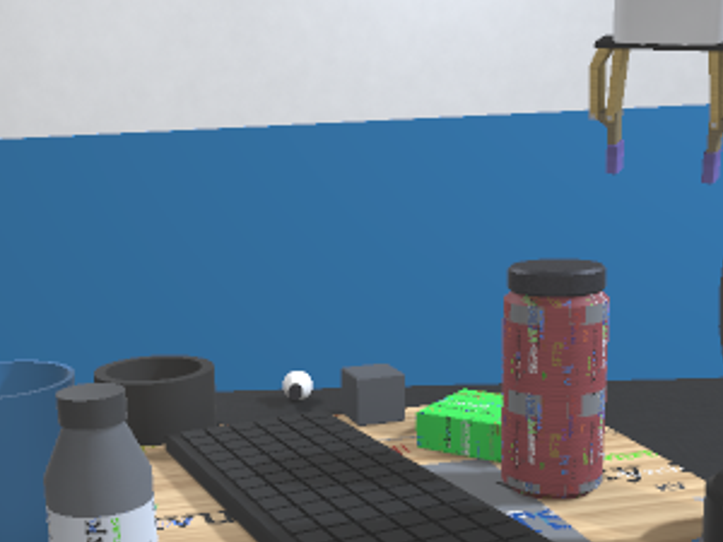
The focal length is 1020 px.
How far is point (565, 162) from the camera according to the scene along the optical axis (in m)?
1.133

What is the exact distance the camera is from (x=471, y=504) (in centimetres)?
57.2

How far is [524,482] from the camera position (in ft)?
2.042

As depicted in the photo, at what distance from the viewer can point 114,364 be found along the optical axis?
0.794m

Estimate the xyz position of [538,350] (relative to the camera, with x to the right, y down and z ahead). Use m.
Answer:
(0.102, 0.048, 0.606)

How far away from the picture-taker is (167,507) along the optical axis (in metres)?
0.616

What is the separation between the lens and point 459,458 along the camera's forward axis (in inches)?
27.60

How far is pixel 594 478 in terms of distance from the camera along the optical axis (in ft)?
2.045

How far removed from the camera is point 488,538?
0.525 meters

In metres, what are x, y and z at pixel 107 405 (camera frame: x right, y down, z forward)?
(-0.108, 0.057, 0.418)
